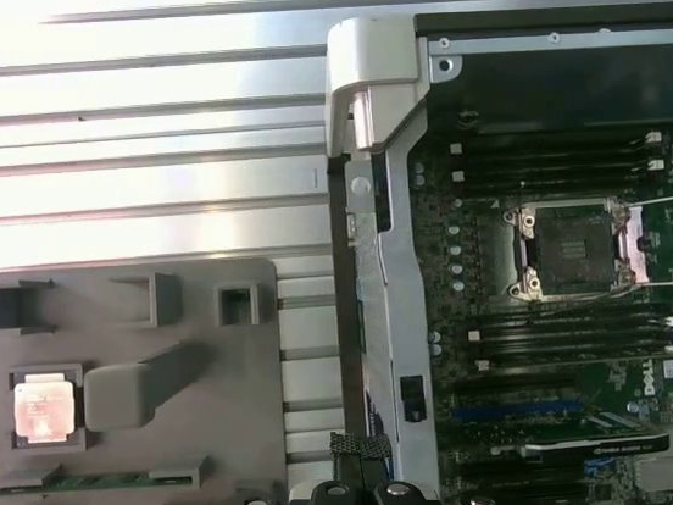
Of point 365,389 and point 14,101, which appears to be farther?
point 14,101

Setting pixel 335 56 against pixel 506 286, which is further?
pixel 506 286

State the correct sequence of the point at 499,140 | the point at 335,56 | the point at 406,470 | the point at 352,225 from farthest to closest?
the point at 499,140 → the point at 352,225 → the point at 335,56 → the point at 406,470

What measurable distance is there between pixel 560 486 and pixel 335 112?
310 millimetres

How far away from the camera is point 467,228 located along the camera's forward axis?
0.364 m

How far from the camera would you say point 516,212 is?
1.196 ft

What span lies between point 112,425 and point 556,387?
0.992ft

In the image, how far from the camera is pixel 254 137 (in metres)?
0.382

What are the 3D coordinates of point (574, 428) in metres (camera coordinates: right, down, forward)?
(0.151, 0.112, 0.301)

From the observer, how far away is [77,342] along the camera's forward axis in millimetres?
357

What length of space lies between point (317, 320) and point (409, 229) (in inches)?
6.63

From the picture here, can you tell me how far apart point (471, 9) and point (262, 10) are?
16.8cm

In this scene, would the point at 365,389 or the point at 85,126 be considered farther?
the point at 85,126

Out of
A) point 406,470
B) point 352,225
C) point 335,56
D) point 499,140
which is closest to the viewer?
point 406,470

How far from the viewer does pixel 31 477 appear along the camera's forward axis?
0.329 meters

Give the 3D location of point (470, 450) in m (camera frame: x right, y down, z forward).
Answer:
(0.098, 0.146, 0.349)

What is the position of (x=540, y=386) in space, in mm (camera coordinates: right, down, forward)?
(152, 100, 356)

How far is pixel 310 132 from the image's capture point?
0.384 m

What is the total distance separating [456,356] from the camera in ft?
1.163

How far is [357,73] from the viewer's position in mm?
215

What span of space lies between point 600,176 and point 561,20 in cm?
18.6

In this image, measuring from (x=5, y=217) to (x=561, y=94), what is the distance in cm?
40.9

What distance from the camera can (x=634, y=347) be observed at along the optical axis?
1.174ft
